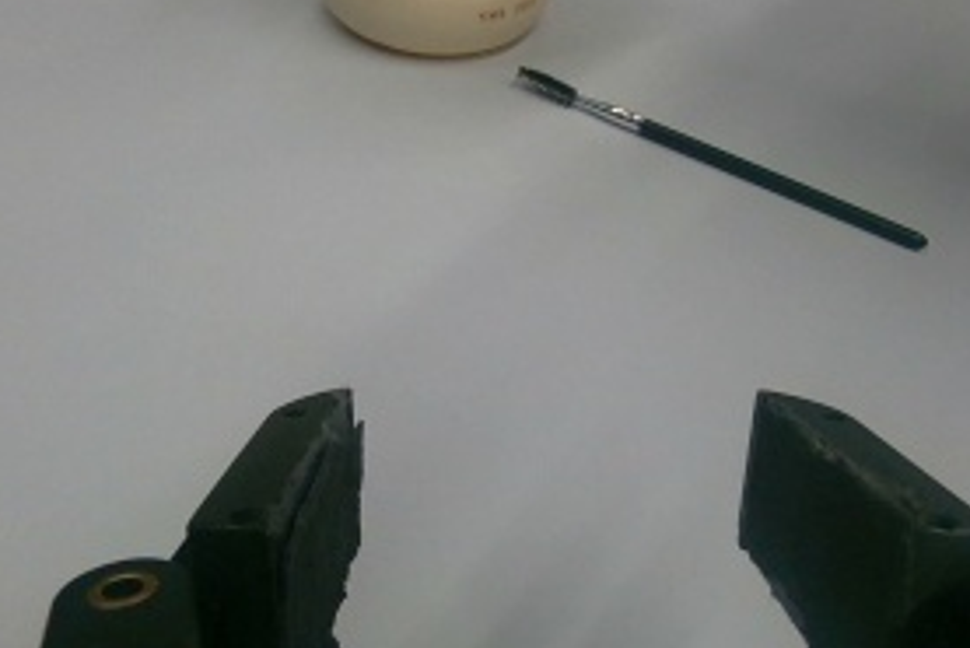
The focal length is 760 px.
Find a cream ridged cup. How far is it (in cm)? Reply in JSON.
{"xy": [421, 15], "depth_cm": 30.2}
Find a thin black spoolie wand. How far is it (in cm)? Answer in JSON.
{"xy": [544, 85], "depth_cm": 30.8}
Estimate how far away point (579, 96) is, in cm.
30.8
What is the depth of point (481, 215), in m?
0.263
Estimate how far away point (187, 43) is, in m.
0.315
